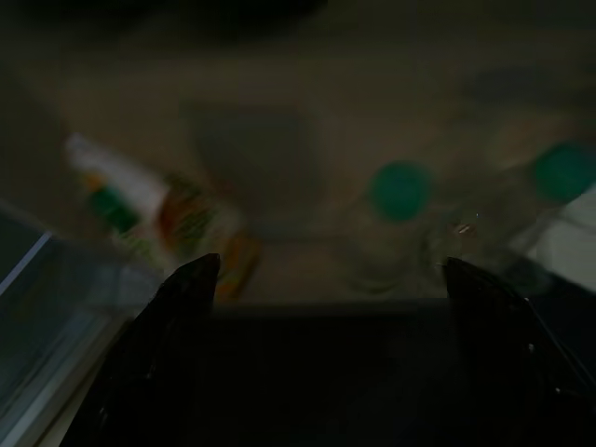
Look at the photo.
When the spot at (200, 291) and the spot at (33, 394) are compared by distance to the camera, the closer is the spot at (200, 291).
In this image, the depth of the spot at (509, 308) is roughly 7.9 centimetres.
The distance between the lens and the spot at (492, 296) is 8.3 centimetres.
